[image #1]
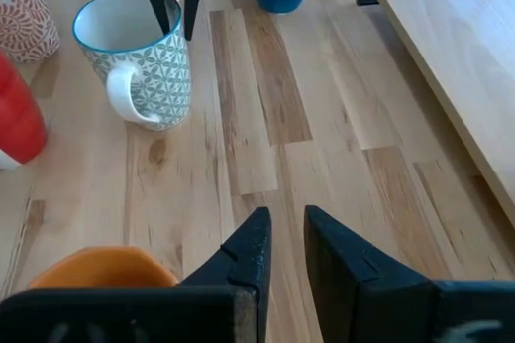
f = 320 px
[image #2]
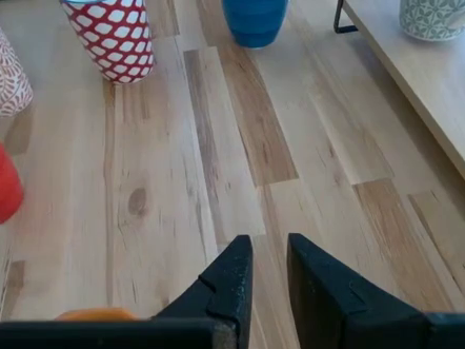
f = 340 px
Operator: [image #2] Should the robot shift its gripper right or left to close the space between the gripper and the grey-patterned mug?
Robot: Right.
